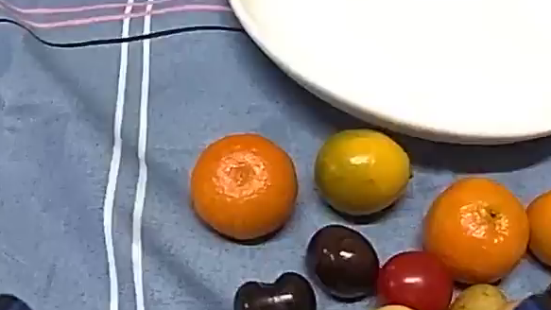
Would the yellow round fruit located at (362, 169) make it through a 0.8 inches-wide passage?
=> No
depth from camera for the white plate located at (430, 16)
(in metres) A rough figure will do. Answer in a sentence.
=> The white plate located at (430, 16) sits 0.36 metres from the camera.
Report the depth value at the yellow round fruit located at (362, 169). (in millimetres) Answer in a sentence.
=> The yellow round fruit located at (362, 169) is at a depth of 243 millimetres.
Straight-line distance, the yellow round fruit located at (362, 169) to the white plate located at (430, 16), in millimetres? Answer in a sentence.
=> A string stretched from the yellow round fruit located at (362, 169) to the white plate located at (430, 16) would measure 160 millimetres.
